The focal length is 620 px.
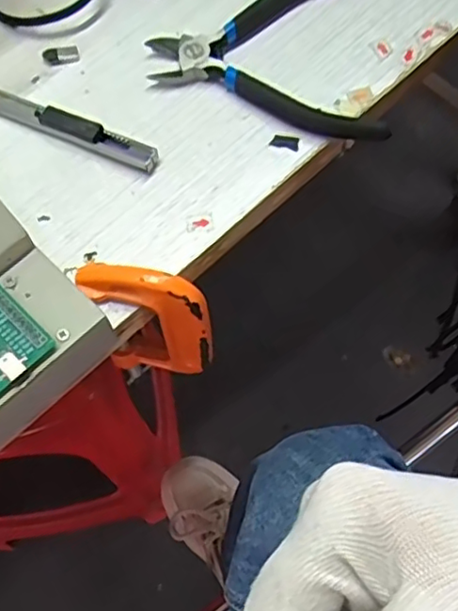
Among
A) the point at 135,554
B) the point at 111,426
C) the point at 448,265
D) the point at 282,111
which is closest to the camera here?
the point at 282,111

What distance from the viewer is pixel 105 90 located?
0.341m

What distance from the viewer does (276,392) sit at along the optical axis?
108.1 centimetres

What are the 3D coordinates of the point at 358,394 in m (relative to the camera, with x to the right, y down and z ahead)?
(0.235, 0.168, 1.117)

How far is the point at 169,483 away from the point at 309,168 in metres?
0.523

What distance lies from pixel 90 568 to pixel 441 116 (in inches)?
39.25

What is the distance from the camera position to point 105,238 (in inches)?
11.77

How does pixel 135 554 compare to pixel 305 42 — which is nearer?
pixel 305 42

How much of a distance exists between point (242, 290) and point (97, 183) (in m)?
0.776

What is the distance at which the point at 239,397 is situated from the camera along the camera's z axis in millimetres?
1075

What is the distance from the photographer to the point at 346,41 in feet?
1.161

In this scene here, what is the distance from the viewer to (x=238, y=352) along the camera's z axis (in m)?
1.080

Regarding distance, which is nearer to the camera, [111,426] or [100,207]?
[100,207]

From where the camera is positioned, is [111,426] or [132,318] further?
[111,426]

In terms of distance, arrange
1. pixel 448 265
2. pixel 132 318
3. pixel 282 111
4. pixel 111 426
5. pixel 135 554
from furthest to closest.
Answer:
pixel 448 265 > pixel 135 554 > pixel 111 426 > pixel 282 111 > pixel 132 318

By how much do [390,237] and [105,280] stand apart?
3.042 ft

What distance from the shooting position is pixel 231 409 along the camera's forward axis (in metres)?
1.076

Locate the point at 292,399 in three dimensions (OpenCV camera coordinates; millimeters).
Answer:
(111, 172, 1085)

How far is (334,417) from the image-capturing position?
1.101 metres

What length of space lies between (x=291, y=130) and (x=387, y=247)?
33.98 inches

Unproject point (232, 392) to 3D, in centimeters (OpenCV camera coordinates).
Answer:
(0.6, 15.7, 107.5)

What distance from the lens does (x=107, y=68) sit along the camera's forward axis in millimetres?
348

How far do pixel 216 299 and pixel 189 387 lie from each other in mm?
155
